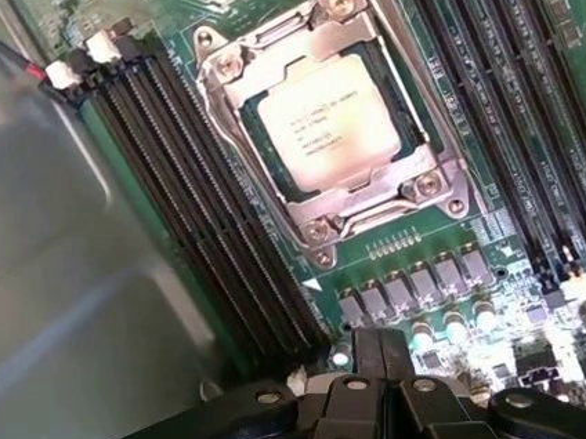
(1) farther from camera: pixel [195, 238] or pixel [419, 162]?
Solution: pixel [195, 238]
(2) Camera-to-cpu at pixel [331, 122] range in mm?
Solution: 192
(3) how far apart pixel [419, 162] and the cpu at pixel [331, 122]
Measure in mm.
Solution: 35
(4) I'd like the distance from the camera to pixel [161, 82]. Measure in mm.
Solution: 207
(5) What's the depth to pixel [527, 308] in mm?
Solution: 208
